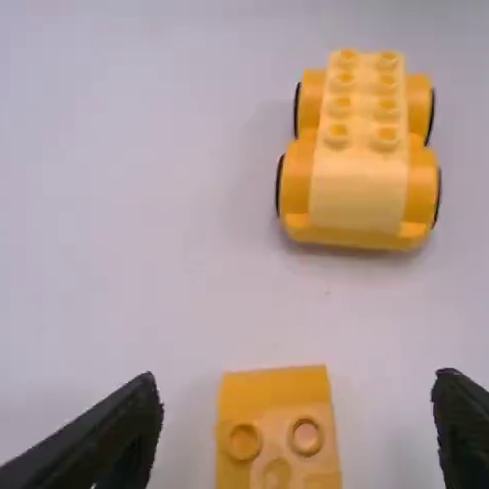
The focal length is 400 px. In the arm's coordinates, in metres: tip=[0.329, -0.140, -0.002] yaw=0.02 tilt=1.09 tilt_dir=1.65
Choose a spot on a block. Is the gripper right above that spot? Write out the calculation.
Block: pixel (278, 439)
Spot straight below the gripper: (304, 409)
Offset right in the picture ≈ -0.007 m
Offset up in the picture ≈ -0.007 m
Picture right, in the arm's axes = (cos(yaw), sin(yaw)) = (cos(0.02), sin(0.02)) = (1.000, 0.020)
Picture up, in the arm's axes = (-sin(yaw), cos(yaw)) = (-0.020, 1.000)
Move = offset right * picture right + offset up * picture up = -0.007 * (1.000, 0.020) + (-0.007) * (-0.020, 1.000) = (-0.007, -0.007) m
New position = tip + move = (0.329, -0.140) + (-0.007, -0.007) = (0.322, -0.147) m
Length of the move = sqrt((-0.007)^2 + (-0.007)^2) = 0.010 m
Lined up (within 0.02 m)? 0.010 < 0.02, so yes
